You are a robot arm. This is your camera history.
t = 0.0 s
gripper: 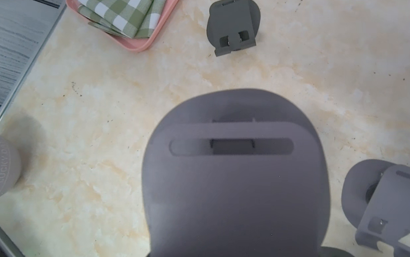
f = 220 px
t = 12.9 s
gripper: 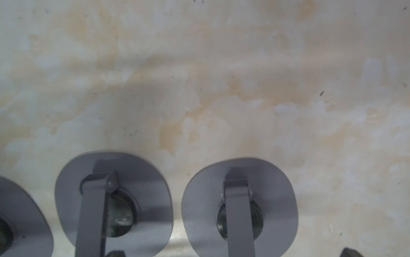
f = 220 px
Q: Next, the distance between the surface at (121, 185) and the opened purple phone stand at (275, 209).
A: approx 11.1 cm
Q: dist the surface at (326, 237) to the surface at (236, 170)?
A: About 8.4 cm.
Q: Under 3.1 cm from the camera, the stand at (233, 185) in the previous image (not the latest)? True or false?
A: False.
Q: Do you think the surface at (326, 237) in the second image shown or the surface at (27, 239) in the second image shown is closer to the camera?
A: The surface at (326, 237) in the second image shown is closest.
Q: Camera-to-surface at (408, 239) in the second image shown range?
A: Roughly 14.7 cm.
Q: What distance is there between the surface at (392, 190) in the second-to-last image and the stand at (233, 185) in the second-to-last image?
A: They're about 19.5 cm apart.
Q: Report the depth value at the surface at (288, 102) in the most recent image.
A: 13.8 cm from the camera.
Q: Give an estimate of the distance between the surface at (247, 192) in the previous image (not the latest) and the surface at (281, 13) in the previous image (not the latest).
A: approx 31.3 cm
